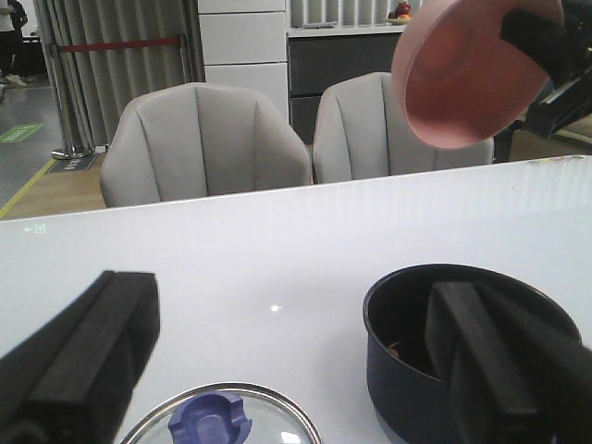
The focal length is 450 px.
**Question:** How much extra depth does the spot at (499, 216) have over the spot at (235, 265)? In centimetres, please.
**Answer:** Around 12.1 centimeters

**Question:** How far is the spot at (555, 39) from where the picture was taken? In centimetres, please.
**Answer:** Around 33.4 centimeters

**Question:** Does the camera see the spot at (186, 269) at a greater distance than the spot at (529, 128)?
**Answer:** Yes

**Question:** camera to the spot at (125, 339) distance pls
In centimetres, please.
**Answer:** Around 9.5 centimeters

**Question:** Length of the straight line joining the spot at (529, 128) and the spot at (235, 265)? In centimetres, please.
**Answer:** Around 44.0 centimeters

**Question:** depth of the spot at (39, 279)
In centimetres, please.
**Answer:** Around 63.7 centimeters

